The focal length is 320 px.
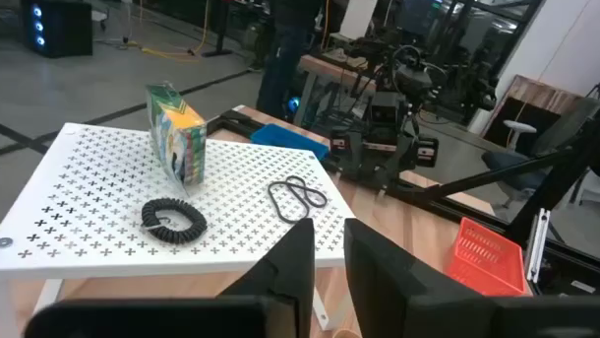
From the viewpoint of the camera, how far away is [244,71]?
449.4 cm

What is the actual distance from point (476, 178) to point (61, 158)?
2.362 feet

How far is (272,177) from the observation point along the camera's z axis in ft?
1.302

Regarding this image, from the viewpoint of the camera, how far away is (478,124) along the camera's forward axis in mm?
4605

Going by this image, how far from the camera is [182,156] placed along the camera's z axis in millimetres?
294

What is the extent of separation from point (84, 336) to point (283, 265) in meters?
0.040

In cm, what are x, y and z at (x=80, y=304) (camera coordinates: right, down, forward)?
(-2.4, 1.5, 3.4)

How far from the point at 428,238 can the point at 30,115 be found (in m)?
2.618

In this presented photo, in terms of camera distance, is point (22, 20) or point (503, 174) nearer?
point (503, 174)

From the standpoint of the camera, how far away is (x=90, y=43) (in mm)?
3312

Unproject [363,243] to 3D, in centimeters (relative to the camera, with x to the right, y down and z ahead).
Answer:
(1.7, 2.0, 8.3)

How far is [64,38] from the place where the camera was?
3.068 meters

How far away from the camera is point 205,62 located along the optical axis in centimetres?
431.5

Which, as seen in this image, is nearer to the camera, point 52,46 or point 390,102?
point 390,102

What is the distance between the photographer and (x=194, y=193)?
32.7 centimetres

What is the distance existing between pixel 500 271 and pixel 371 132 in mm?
344

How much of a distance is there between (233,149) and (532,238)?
0.630m

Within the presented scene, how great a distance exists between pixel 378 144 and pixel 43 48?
367.3cm

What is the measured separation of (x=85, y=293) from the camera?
0.349 m

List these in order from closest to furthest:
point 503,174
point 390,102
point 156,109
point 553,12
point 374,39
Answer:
point 156,109 → point 390,102 → point 503,174 → point 374,39 → point 553,12

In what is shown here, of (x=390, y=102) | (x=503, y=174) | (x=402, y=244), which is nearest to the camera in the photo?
(x=390, y=102)

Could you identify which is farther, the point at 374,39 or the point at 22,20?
the point at 22,20

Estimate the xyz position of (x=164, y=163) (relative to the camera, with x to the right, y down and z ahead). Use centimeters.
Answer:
(-14.2, -0.6, 33.4)
